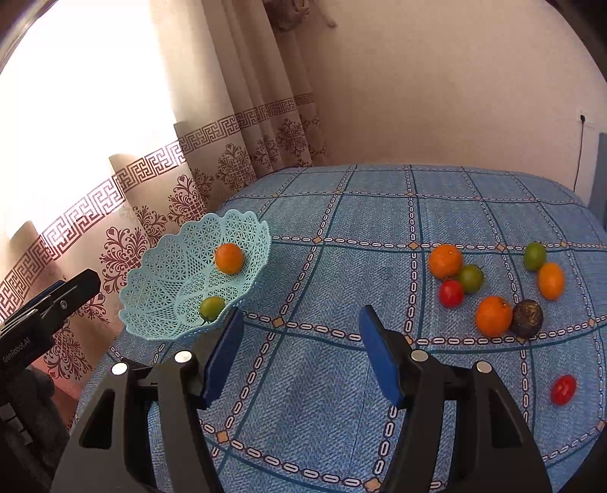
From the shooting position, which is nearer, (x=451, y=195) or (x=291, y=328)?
(x=291, y=328)

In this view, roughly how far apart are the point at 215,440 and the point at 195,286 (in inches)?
8.04

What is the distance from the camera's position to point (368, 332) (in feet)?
0.33

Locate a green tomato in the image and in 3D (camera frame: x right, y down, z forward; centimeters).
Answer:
(211, 307), at (-9.5, 6.1, 23.2)

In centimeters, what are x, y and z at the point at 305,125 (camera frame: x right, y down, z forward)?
(1.8, -58.0, 98.3)

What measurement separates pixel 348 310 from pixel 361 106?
100.6cm

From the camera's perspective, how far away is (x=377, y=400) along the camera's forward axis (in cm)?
15.1

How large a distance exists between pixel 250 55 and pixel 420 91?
714 mm

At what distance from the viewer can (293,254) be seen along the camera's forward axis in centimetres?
30.6

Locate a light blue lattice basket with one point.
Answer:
(159, 288)

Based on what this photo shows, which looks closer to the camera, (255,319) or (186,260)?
(255,319)

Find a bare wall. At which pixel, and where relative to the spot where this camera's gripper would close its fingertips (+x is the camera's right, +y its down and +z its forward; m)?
(436,83), offset (0.580, -0.750, 0.557)

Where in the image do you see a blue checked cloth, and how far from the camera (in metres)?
[379, 212], 0.331 metres

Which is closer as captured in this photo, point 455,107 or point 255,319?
point 255,319

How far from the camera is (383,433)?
127 mm

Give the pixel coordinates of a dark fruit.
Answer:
(527, 317)

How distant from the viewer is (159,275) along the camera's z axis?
0.30 m

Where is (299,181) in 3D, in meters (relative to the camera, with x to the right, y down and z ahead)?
(-0.005, -0.149, 0.491)

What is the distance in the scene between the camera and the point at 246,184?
0.59 m

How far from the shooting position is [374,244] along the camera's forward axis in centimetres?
28.7

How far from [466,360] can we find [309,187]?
383 mm

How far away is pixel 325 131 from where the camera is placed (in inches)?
40.84

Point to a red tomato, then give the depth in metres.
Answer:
(450,293), 0.186 metres
